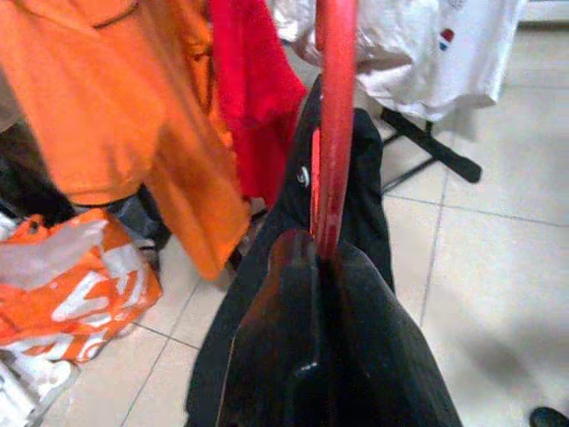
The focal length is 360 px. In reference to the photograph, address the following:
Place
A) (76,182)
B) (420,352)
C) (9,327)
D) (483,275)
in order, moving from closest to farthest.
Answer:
(420,352), (76,182), (9,327), (483,275)

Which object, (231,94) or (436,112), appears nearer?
(231,94)

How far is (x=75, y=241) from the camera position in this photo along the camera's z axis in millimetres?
701

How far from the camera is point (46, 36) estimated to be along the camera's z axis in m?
0.319

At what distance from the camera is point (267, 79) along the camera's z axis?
421mm

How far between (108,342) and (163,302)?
0.156 metres

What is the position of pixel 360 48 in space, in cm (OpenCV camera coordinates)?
(10.4, -23.8, 51.5)

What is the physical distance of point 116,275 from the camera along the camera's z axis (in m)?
0.729

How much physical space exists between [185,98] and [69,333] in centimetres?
55.7

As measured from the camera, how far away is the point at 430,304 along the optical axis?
78.1 centimetres

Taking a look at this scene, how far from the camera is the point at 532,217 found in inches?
33.51

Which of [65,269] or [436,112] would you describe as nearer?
[65,269]

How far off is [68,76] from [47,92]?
25mm

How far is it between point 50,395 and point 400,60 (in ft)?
3.194

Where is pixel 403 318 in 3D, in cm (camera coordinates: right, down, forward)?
(2.1, 1.9, 6.6)

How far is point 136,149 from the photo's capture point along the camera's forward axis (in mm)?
423

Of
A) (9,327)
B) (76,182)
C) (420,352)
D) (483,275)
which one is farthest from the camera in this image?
(483,275)

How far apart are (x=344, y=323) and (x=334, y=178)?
2.7 centimetres

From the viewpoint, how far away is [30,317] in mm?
667

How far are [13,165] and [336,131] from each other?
994 mm

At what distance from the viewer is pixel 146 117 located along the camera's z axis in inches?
16.68

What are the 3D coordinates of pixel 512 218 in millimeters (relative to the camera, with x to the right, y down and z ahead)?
(539, 12, 857)

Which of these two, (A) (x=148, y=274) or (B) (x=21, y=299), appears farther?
(A) (x=148, y=274)
